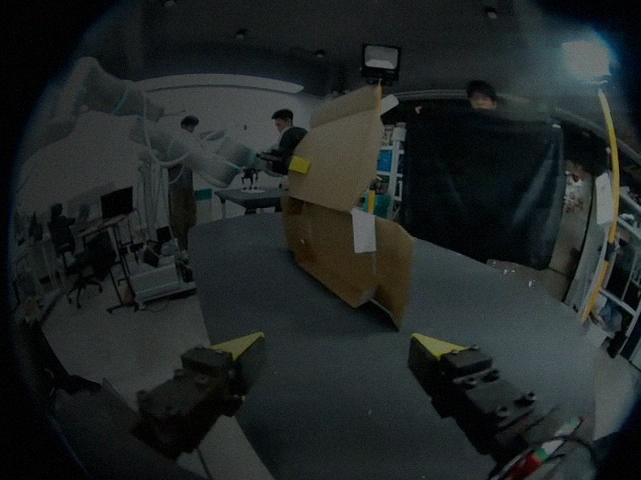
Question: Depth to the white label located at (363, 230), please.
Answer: 255 mm

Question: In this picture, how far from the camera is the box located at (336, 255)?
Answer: 384 mm

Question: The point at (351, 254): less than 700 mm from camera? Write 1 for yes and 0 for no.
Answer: 1

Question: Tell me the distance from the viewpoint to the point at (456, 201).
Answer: 873 mm

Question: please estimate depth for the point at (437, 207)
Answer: 962 mm

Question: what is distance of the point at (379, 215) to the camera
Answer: 2931 mm

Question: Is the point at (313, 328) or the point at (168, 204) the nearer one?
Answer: the point at (313, 328)

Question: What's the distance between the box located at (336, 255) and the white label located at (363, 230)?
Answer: 137 mm

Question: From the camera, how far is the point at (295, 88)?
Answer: 2528 mm

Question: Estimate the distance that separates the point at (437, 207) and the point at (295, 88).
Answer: 3134 mm

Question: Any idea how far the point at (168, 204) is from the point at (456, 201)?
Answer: 2800 mm

